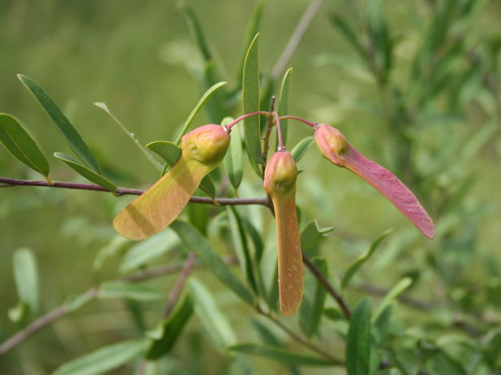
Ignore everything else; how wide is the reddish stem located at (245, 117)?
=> roughly 0.1 cm
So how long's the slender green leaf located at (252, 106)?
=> roughly 3.8 cm
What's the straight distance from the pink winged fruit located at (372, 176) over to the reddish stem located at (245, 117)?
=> roughly 3.9 cm
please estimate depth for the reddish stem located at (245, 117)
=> roughly 24.1 cm
